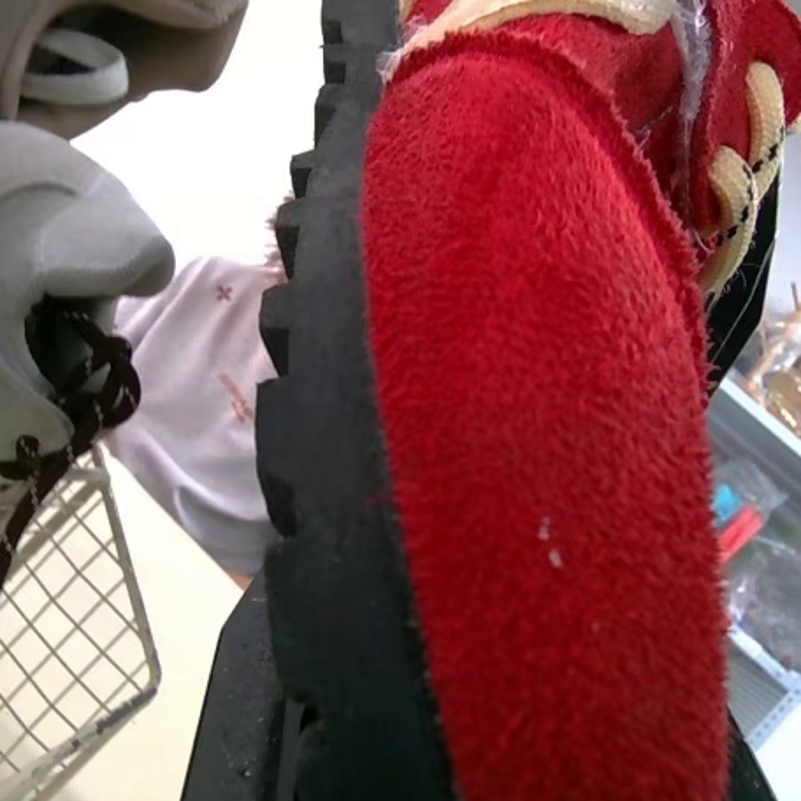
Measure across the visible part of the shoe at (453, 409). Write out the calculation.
Physical size ≈ 4.4 cm
Edges: (263, 386), (704, 441)
Size in the image = √((704 - 263)² + (441 - 386)²) = 444 px
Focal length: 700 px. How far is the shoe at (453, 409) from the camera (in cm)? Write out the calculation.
Distance from the camera = focal length × physical size / size in the image = 700 × 4.4 / 444 = 6.9 cm
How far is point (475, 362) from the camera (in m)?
0.064
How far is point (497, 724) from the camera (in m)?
0.057
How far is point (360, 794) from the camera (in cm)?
6.0
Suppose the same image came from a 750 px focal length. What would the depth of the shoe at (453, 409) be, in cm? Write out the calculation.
Distance from the camera = focal length × physical size / size in the image = 750 × 4.4 / 444 = 7.4 cm
